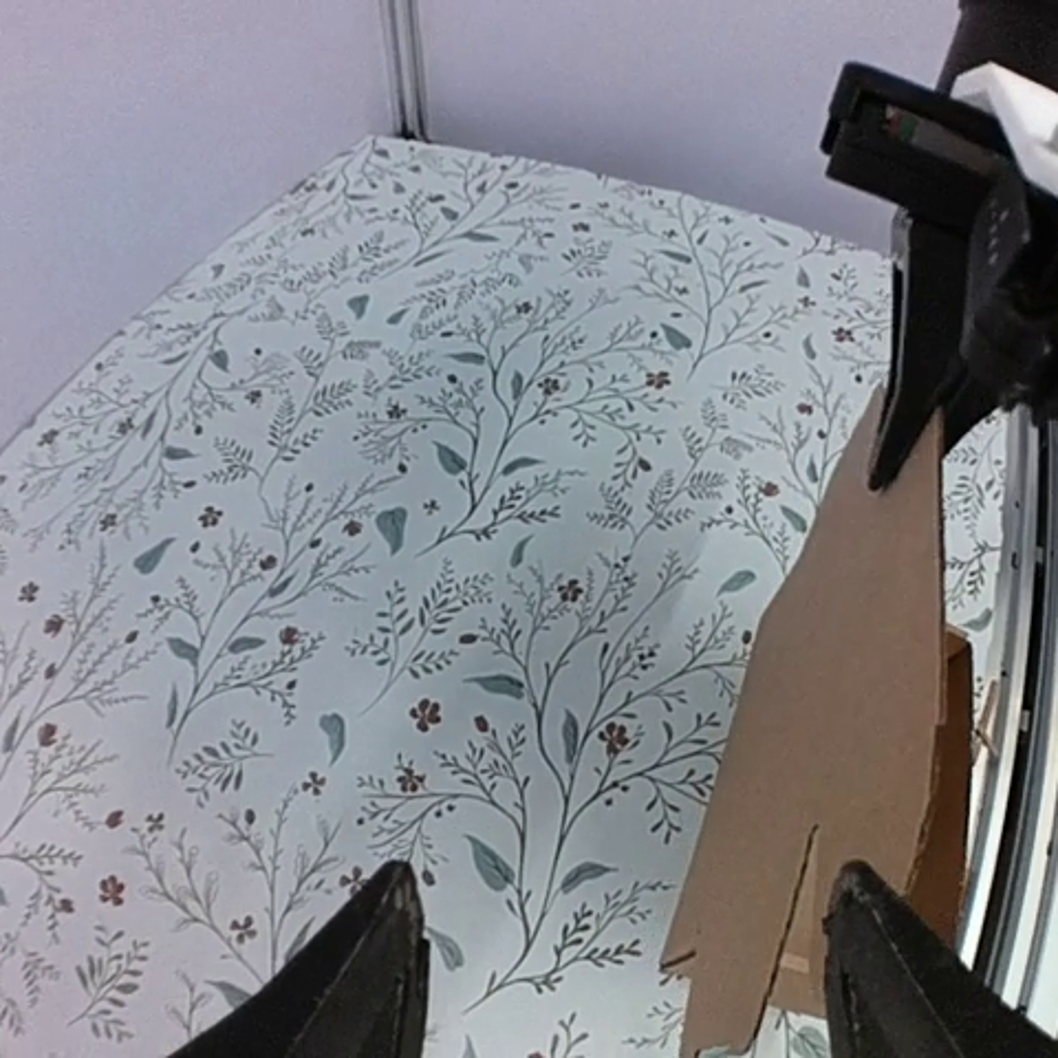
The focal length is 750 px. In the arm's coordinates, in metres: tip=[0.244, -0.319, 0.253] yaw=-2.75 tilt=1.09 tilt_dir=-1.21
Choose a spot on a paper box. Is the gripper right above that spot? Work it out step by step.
Paper box: at (847, 754)
Going straight down, the gripper lands at: (588, 976)
Offset right in the picture ≈ 0.053 m
Offset up in the picture ≈ 0.040 m
Picture right, in the arm's axes = (cos(yaw), sin(yaw)) = (cos(-2.75), sin(-2.75)) = (-0.924, -0.382)
Picture up, in the arm's axes = (-sin(yaw), cos(yaw)) = (0.382, -0.924)
Move = offset right × picture right + offset up × picture up = 0.053 × (-0.924, -0.382) + 0.040 × (0.382, -0.924) = (-0.034, -0.057) m
Goal = tip + move = (0.244, -0.319) + (-0.034, -0.057) = (0.210, -0.376) m
Distance to move = √((-0.034)² + (-0.057)²) = 0.066 m
Lined up (within 0.02 m)? 0.066 ≥ 0.02, so no
